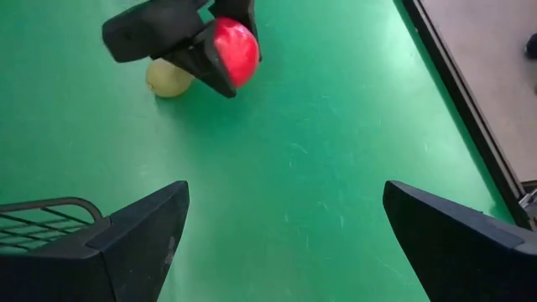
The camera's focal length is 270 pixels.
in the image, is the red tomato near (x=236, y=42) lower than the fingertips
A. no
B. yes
A.
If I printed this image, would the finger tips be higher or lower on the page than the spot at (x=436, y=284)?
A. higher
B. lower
A.
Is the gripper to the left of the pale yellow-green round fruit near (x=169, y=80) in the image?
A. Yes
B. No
B.
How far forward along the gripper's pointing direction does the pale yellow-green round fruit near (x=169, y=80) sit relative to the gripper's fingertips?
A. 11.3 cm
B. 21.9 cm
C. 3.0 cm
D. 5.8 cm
B.
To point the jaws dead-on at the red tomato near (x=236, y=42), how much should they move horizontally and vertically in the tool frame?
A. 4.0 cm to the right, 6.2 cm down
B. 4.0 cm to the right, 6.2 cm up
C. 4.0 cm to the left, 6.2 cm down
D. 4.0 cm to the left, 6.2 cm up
D.
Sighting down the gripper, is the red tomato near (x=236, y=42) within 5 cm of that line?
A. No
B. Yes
A.
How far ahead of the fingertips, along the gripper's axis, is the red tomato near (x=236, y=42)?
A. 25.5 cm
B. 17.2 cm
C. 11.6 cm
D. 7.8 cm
B.
